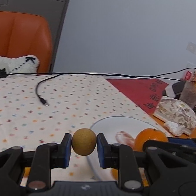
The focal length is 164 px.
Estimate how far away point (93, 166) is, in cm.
21.0
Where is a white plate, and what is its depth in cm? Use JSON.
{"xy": [108, 121], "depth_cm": 31.9}
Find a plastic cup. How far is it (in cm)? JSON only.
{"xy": [190, 94], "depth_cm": 48.2}
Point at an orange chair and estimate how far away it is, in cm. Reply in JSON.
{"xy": [9, 39], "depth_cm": 75.1}
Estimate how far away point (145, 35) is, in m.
0.939
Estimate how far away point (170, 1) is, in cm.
75.3
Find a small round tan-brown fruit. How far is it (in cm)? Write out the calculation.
Position in the image: (84, 142)
Edges: (84, 128), (84, 156)
Size in the image = 156 - 128 = 28 px
True size ≈ 2.7 cm
Depth = focal length * true size / size in the image = 164 * 2.7 / 28 = 15.8 cm
